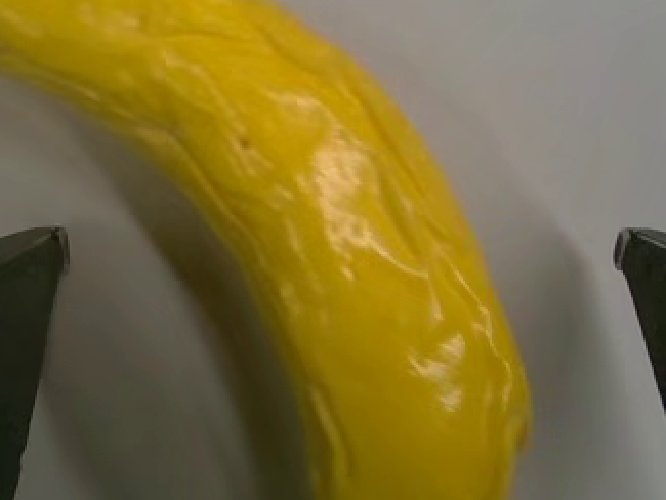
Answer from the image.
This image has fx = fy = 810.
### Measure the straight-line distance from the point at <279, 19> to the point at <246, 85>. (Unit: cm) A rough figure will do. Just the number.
1

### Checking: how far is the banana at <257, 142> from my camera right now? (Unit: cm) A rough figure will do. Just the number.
7

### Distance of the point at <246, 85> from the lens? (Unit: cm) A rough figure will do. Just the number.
8

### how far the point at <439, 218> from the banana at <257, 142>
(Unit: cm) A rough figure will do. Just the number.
2

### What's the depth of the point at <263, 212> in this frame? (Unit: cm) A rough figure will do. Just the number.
7

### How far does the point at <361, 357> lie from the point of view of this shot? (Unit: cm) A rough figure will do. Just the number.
7

